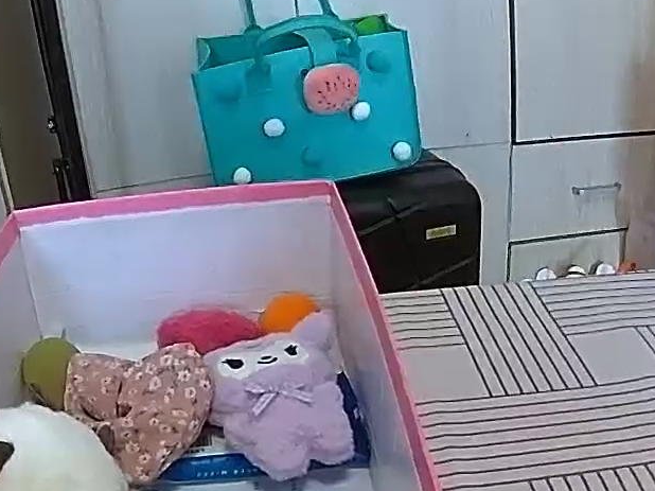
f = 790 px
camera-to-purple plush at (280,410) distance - 38.6 centimetres
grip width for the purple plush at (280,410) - 6.6 centimetres
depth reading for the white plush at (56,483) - 31.8 centimetres
